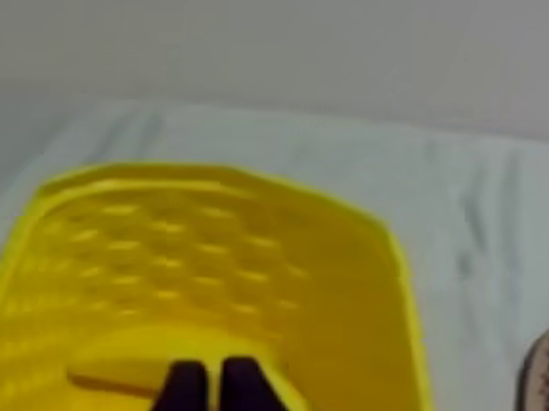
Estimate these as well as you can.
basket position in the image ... (186, 327)
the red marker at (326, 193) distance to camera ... No red marker visible.
